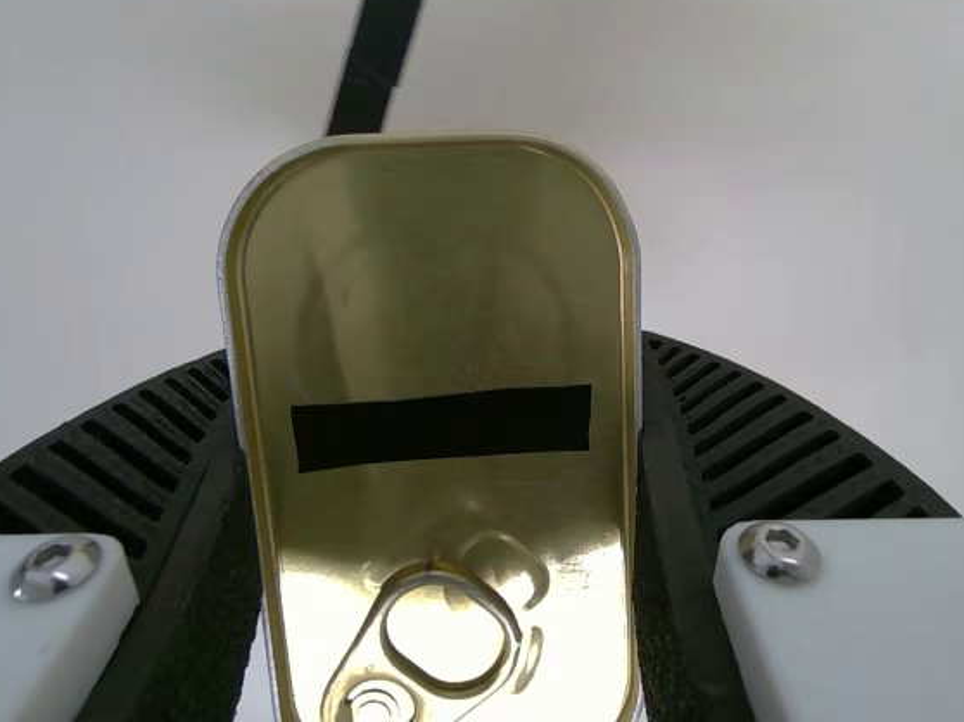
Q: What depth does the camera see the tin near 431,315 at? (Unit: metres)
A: about 0.092 m
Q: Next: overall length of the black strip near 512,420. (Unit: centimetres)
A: about 4.0 cm
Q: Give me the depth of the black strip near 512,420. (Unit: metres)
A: about 0.094 m
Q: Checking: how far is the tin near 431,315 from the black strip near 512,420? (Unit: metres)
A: about 0.018 m
